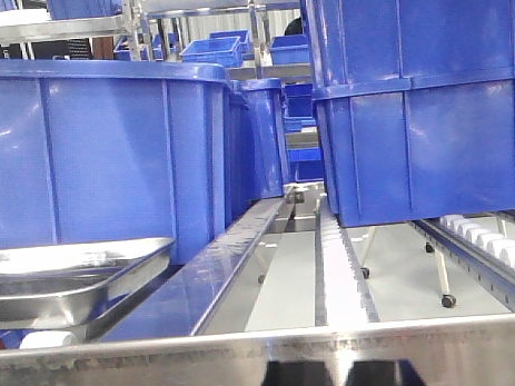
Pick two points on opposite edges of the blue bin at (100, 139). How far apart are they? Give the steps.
True size ~ 14.8 cm
Opposite edges: (99, 239), (102, 61)
Size in pixels = sqrt((102 - 99)**2 + (239 - 61)**2) = 178 px
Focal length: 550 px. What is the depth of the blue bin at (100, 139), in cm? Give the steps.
Depth = focal length * true size / size in pixels = 550 * 14.8 / 178 = 45.7 cm
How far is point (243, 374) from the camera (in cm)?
21.8
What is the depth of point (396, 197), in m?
0.701
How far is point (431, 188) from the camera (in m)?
0.705
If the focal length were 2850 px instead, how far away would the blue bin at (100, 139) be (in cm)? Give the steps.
Depth = focal length * true size / size in pixels = 2850 * 14.8 / 178 = 237.0 cm
